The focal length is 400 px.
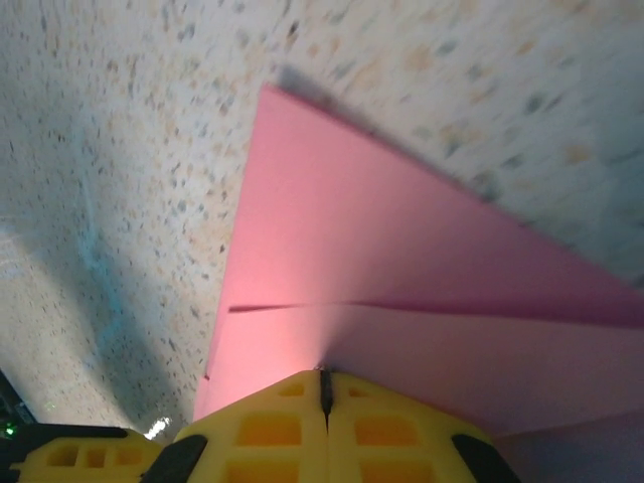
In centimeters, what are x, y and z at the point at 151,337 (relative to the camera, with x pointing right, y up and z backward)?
(-6.7, -3.6, -15.3)

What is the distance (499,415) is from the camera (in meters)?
0.066

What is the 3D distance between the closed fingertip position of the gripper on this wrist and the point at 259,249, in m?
0.038

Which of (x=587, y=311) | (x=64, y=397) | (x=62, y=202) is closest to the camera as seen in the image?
(x=587, y=311)

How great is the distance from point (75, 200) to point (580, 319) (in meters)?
0.175

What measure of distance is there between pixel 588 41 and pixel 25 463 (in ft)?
0.651

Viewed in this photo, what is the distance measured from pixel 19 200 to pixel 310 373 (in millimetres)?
207

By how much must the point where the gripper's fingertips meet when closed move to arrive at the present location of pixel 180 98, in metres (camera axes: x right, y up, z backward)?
(-0.037, 0.071, -0.005)

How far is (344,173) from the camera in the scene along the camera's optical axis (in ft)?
0.242

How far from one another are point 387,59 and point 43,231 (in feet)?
0.675

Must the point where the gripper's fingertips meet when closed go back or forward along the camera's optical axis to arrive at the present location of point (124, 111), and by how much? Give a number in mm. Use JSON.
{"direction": "forward", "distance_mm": 23}

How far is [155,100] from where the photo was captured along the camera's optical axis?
0.343ft

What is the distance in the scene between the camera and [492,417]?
0.221 feet

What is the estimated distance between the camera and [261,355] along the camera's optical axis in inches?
4.23

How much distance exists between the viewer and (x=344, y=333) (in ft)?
0.276

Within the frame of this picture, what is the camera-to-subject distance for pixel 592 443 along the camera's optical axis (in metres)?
0.059

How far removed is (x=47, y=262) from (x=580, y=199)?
0.789 feet

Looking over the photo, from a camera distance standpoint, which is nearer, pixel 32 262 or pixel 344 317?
pixel 344 317

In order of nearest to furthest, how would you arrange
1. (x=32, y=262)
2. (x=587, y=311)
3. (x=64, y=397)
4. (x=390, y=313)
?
(x=587, y=311) → (x=390, y=313) → (x=32, y=262) → (x=64, y=397)

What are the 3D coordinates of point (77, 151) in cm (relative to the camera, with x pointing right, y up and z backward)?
(-9.1, 3.5, -14.5)

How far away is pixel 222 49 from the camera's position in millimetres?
84

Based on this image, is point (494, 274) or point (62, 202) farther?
point (62, 202)

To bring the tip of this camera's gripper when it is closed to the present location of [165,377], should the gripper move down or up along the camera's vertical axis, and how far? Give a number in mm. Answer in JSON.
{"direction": "down", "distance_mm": 18}

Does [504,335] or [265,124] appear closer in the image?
[504,335]

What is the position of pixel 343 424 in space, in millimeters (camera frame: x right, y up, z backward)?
(3, -30, -66)

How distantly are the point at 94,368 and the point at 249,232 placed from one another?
0.174m

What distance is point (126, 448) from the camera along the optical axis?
0.162 meters
